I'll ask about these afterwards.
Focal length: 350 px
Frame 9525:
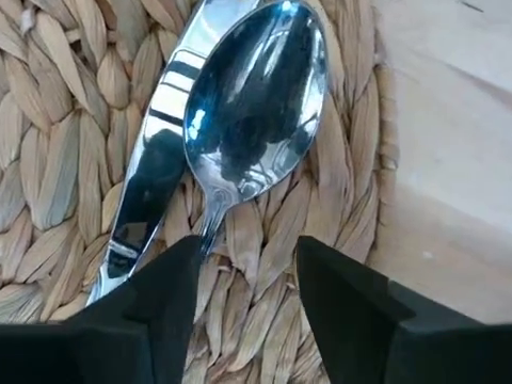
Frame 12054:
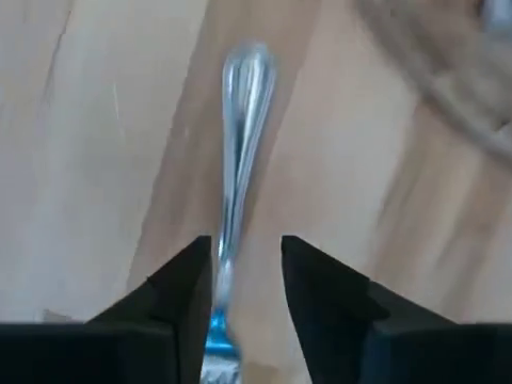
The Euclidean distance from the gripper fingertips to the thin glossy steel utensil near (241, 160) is 5 centimetres.
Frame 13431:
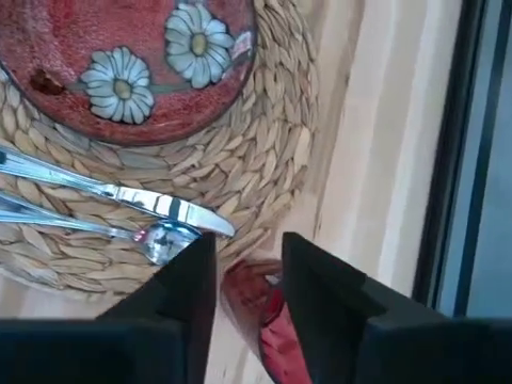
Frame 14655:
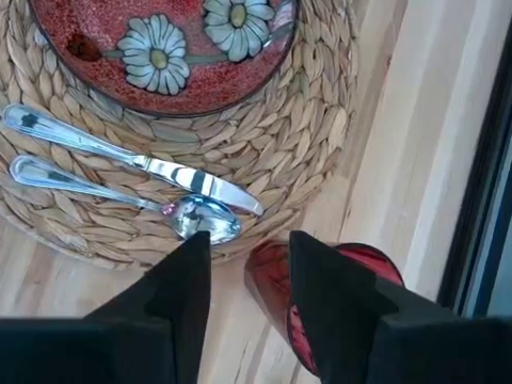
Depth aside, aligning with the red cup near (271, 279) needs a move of 3 centimetres to the right and 9 centimetres down.
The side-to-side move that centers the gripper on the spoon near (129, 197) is 8 centimetres to the left.
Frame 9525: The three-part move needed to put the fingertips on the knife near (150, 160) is 3 centimetres to the left, 2 centimetres up and 2 centimetres forward.
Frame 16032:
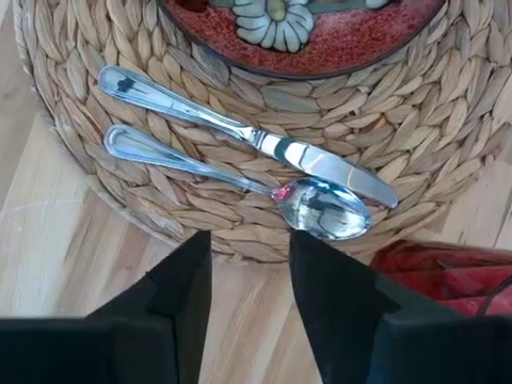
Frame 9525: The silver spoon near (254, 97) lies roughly 5 centimetres from the fingertips.
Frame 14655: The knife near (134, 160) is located 19 centimetres from the end effector's fingertips.
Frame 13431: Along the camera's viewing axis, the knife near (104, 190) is 28 centimetres out.
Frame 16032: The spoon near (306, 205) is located 11 centimetres from the end effector's fingertips.
